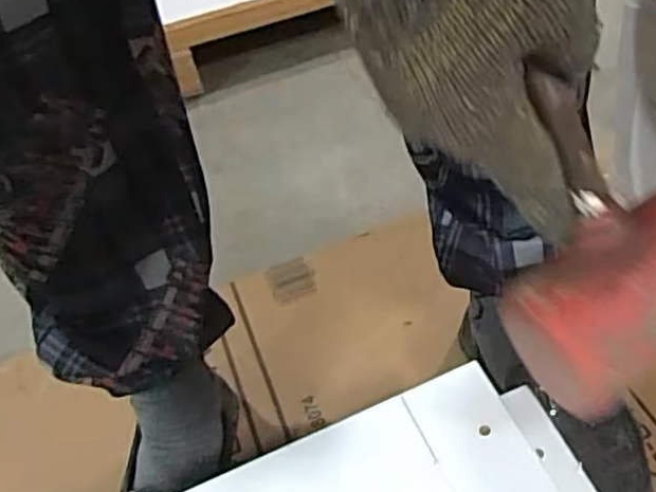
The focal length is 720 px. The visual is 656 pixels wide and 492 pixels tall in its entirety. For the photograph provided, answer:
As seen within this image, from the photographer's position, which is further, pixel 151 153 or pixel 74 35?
pixel 151 153

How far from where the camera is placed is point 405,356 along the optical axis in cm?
69.9

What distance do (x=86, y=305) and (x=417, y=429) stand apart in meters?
0.276

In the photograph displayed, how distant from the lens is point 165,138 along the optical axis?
0.480 meters

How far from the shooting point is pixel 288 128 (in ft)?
4.469

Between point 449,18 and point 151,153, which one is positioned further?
point 151,153

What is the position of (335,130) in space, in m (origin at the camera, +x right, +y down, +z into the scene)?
(0.021, -0.214, 1.376)

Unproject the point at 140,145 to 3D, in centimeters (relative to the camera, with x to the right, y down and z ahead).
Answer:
(-11.1, -6.0, 47.2)

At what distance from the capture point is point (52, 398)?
2.423 ft

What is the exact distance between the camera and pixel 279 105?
4.494ft

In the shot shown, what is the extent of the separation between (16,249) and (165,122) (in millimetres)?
114

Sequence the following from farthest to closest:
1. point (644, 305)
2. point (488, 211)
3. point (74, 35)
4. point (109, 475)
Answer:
point (109, 475) → point (488, 211) → point (74, 35) → point (644, 305)

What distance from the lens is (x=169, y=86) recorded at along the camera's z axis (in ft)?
1.549

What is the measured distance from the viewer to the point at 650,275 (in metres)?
0.274

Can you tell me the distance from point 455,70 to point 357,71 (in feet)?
3.855

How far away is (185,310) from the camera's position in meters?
0.514

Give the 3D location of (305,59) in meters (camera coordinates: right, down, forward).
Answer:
(-0.035, -0.348, 1.402)

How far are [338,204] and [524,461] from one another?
0.814 metres

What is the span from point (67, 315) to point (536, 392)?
324 mm

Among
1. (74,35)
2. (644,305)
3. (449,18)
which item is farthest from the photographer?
(74,35)

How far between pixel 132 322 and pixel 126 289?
0.026 meters

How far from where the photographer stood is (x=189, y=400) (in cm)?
58.4
